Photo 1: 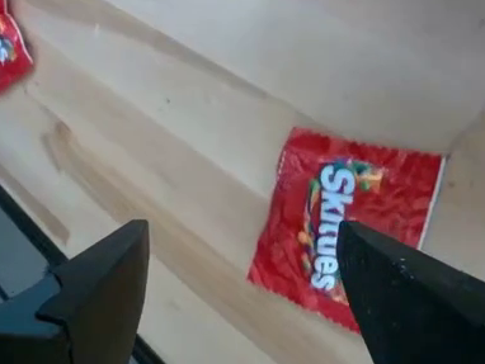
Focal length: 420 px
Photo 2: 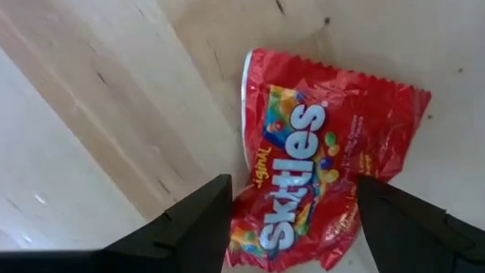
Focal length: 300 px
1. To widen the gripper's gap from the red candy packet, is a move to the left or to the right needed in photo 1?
right
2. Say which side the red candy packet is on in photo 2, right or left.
right
